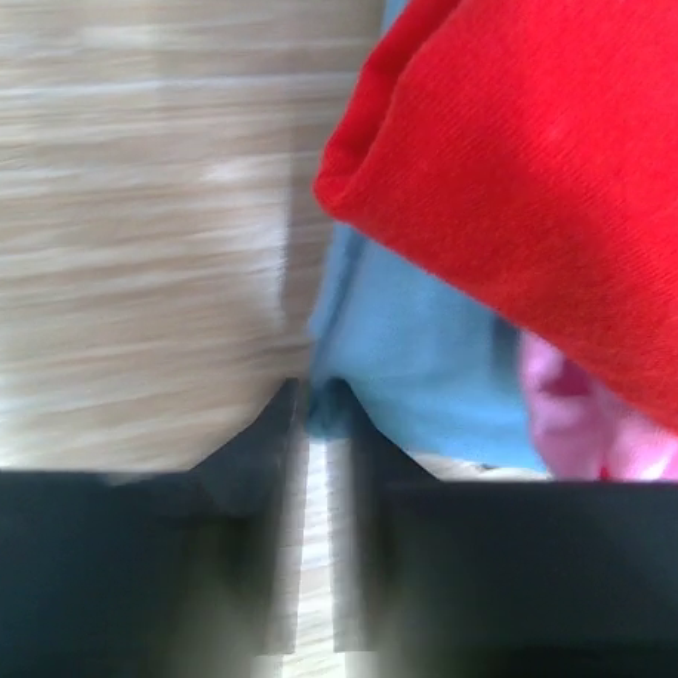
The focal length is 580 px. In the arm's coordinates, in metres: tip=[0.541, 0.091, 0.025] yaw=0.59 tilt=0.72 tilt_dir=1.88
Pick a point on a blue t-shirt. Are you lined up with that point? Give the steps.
Blue t-shirt: pixel (410, 341)
Going straight down, the gripper lands at: (308, 389)
Offset right in the image ≈ 0.024 m
Offset up in the image ≈ 0.014 m
Image right, in the arm's axes = (cos(yaw), sin(yaw)) = (cos(0.59), sin(0.59)) = (0.831, 0.556)
Image up, in the arm's axes = (-sin(yaw), cos(yaw)) = (-0.556, 0.831)
Move = offset right × image right + offset up × image up = 0.024 × (0.831, 0.556) + 0.014 × (-0.556, 0.831) = (0.012, 0.025) m
Goal = tip + move = (0.541, 0.091) + (0.012, 0.025) = (0.553, 0.116) m
Length of the move = √(0.012² + 0.025²) = 0.028 m
Lined up (within 0.02 m)? 0.028 ≥ 0.02, so no
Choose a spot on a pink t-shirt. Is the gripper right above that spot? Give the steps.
Pink t-shirt: pixel (588, 422)
Going straight down, the gripper lands at: (308, 389)
Offset right in the image ≈ 0.050 m
Offset up in the image ≈ 0.004 m
Image right, in the arm's axes = (cos(yaw), sin(yaw)) = (cos(0.59), sin(0.59)) = (0.831, 0.556)
Image up, in the arm's axes = (-sin(yaw), cos(yaw)) = (-0.556, 0.831)
Move = offset right × image right + offset up × image up = 0.050 × (0.831, 0.556) + 0.004 × (-0.556, 0.831) = (0.039, 0.031) m
Goal = tip + move = (0.541, 0.091) + (0.039, 0.031) = (0.580, 0.122) m
Length of the move = √(0.039² + 0.031²) = 0.050 m
Lined up (within 0.02 m)? 0.050 ≥ 0.02, so no
